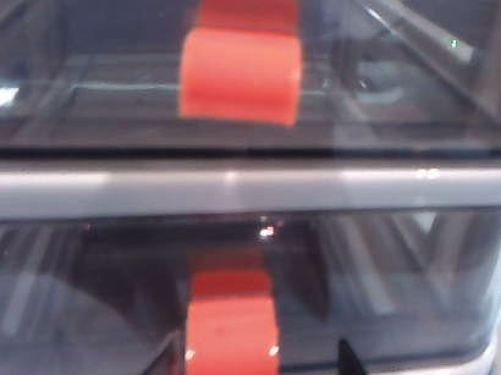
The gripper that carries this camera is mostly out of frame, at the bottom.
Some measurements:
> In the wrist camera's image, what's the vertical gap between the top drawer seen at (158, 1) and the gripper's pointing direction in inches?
up: 2.2
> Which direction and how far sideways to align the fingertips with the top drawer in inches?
left: 0.6
